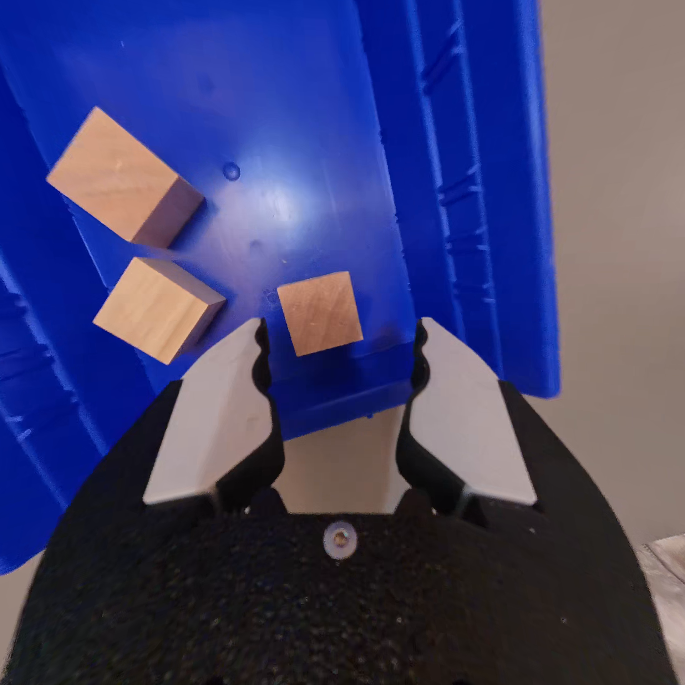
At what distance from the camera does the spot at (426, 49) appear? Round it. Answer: 5 inches
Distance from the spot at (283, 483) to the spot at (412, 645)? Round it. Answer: 8 inches
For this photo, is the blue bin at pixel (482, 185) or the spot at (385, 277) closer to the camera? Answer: the blue bin at pixel (482, 185)
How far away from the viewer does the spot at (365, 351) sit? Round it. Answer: 8 inches
